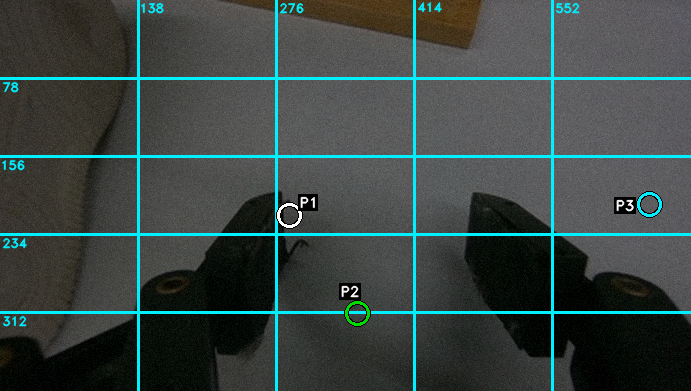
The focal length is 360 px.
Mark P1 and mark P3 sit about 12.3 cm from each other.
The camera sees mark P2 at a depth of 10.4 cm.
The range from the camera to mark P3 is 12.1 cm.
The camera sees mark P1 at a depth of 12.0 cm.
